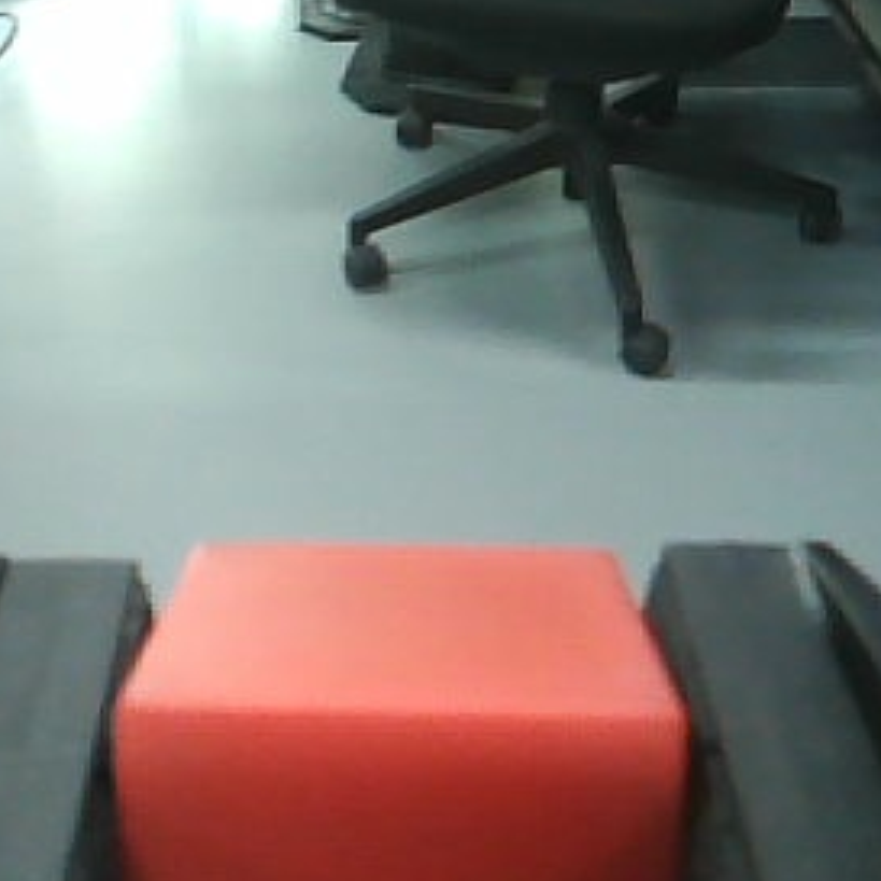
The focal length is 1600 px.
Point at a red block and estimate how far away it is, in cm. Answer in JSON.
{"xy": [405, 759], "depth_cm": 8.8}
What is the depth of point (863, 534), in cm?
158.6
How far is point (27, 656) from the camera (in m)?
0.093
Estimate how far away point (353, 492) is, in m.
1.648
